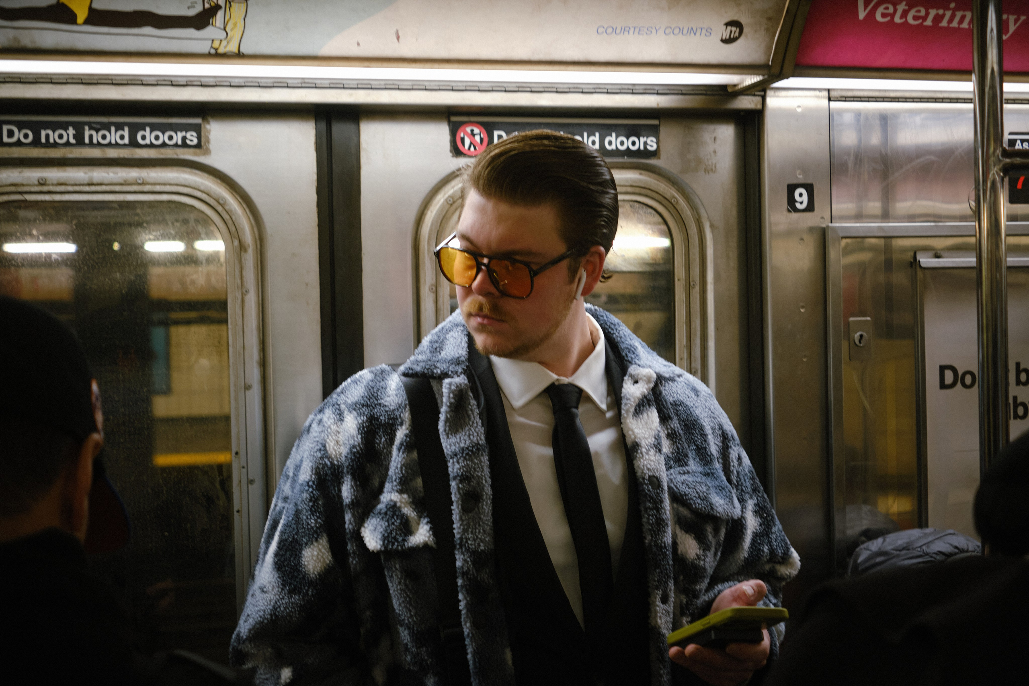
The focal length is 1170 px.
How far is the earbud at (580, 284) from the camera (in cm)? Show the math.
Edge pixels: (585, 268), (577, 300)
Real size ≈ 3.8 cm
Size in pixels = √((585 - 577)² + (300 - 268)²) = 33 px
Distance = focal length × real size / size in pixels = 1170 × 3.8 / 33 = 134.7 cm
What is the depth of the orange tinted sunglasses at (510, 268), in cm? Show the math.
Edge pixels: (435, 248), (556, 264)
Real size ≈ 14.4 cm
Size in pixels = √((556 - 435)² + (264 - 248)²) = 122 px
Distance = focal length × real size / size in pixels = 1170 × 14.4 / 122 = 138.1 cm
